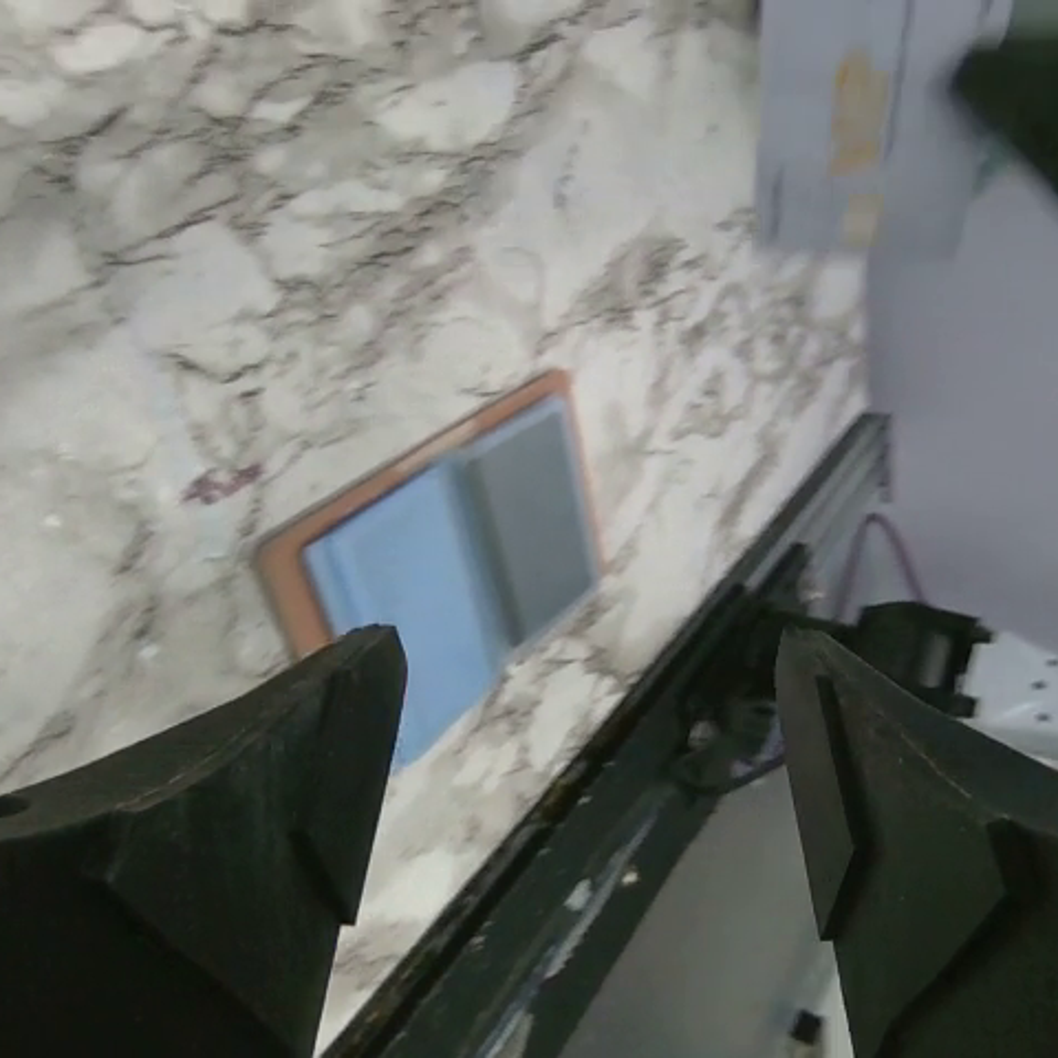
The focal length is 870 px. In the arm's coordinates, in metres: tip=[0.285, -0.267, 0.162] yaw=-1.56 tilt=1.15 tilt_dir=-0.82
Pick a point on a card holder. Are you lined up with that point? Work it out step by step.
Card holder: pixel (455, 552)
Where the gripper would land if it went straight down: (119, 550)
Offset right in the image ≈ 0.115 m
Offset up in the image ≈ -0.022 m
Image right, in the arm's axes = (cos(yaw), sin(yaw)) = (cos(-1.56), sin(-1.56)) = (0.011, -1.000)
Image up, in the arm's axes = (-sin(yaw), cos(yaw)) = (1.000, 0.011)
Move = offset right × image right + offset up × image up = 0.115 × (0.011, -1.000) + (-0.022) × (1.000, 0.011) = (-0.021, -0.115) m
Target = tip + move = (0.285, -0.267) + (-0.021, -0.115) = (0.264, -0.382) m
Length of the move = √((-0.021)² + (-0.115)²) = 0.117 m
Lined up (within 0.02 m)? 0.117 ≥ 0.02, so no
